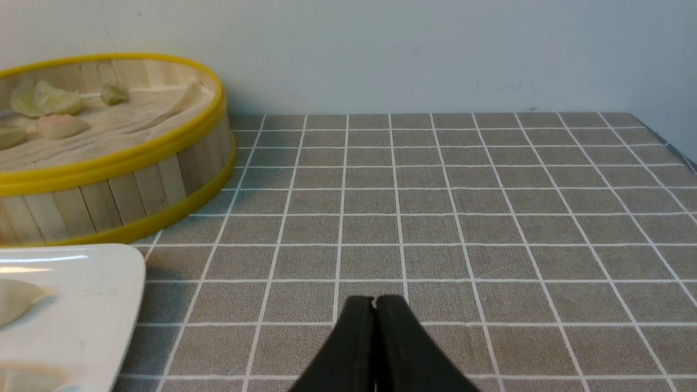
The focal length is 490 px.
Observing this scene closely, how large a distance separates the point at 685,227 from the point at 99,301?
1.369 feet

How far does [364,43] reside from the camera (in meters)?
0.501

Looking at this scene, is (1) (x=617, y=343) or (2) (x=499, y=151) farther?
(2) (x=499, y=151)

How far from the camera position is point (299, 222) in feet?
1.265

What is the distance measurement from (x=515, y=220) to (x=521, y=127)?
0.165m

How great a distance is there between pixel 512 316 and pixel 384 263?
90mm

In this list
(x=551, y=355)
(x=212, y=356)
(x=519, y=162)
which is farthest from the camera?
(x=519, y=162)

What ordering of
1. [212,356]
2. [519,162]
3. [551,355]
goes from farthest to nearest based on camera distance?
[519,162] > [212,356] > [551,355]

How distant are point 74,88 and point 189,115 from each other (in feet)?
0.479

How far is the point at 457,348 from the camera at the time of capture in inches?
11.19

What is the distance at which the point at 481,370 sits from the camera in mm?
272

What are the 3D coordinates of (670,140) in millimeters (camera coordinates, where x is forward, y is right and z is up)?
(556, 362, 68)

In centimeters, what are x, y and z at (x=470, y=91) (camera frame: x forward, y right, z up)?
(53.1, 13.1, 11.8)

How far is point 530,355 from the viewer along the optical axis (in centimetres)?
9.4

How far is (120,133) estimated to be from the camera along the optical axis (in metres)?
0.442

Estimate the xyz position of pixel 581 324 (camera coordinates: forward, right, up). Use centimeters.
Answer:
(10.2, 4.8, -2.5)

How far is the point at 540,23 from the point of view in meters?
0.486

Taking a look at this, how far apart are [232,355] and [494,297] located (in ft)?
0.544

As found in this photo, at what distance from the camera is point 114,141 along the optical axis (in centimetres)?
42.8

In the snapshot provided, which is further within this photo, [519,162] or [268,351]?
[519,162]

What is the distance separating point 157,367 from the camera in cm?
27.5

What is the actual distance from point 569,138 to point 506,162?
8.5 centimetres
